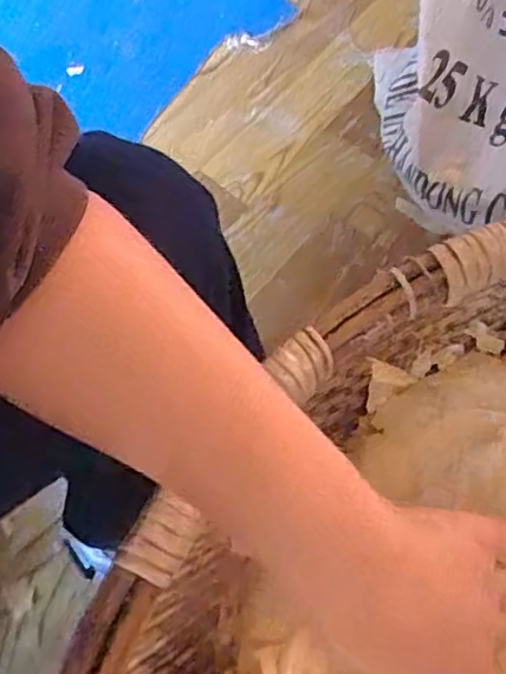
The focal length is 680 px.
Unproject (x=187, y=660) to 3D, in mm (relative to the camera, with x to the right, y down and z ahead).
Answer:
(-35, 172, 424)

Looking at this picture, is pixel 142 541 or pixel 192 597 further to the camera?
pixel 192 597

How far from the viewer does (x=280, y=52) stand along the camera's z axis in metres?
0.948

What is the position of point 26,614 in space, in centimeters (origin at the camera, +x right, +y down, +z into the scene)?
(-22.6, 26.6, 77.1)

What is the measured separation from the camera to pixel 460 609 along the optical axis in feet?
1.111

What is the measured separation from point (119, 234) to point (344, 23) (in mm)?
827

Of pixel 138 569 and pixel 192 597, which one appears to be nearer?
pixel 138 569

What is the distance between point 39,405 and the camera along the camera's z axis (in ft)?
0.930

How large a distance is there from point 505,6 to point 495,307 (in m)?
0.425

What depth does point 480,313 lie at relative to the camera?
17.15 inches

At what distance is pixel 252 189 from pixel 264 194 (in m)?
0.017

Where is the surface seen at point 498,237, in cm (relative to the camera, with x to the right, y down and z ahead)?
(14.1, -5.9, 37.7)

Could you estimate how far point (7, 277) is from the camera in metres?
0.232

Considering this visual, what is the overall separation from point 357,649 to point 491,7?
2.070ft

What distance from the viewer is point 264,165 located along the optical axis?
2.906 ft

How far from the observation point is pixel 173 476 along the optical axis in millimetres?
292

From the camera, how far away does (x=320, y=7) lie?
0.961 metres

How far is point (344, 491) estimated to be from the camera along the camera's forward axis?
297 millimetres

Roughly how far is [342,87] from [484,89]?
294 mm

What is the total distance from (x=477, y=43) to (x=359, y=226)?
0.272 meters
